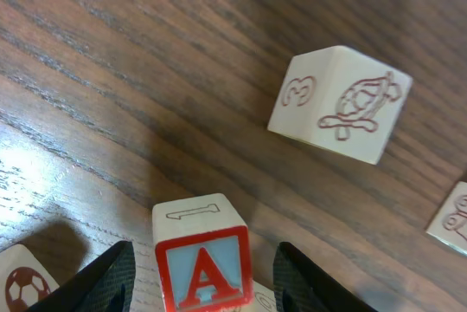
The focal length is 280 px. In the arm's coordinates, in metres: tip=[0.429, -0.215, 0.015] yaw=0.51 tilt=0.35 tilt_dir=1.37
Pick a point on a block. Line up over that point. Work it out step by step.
Block: pixel (342, 94)
Going straight down, the gripper lands at: (198, 255)
Offset right in the picture ≈ 0.042 m
Offset up in the picture ≈ 0.054 m
Picture right, in the arm's axes = (cos(yaw), sin(yaw)) = (cos(0.51), sin(0.51)) = (0.873, 0.488)
Picture up, in the arm's axes = (-sin(yaw), cos(yaw)) = (-0.488, 0.873)
Move = offset right × picture right + offset up × picture up = 0.042 × (0.873, 0.488) + 0.054 × (-0.488, 0.873) = (0.010, 0.068) m
New position = tip + move = (0.429, -0.215) + (0.010, 0.068) = (0.439, -0.147) m
Distance to move = √(0.010² + 0.068²) = 0.069 m
Lined up before moving (within 0.02 m)? 0.069 ≥ 0.02, so no
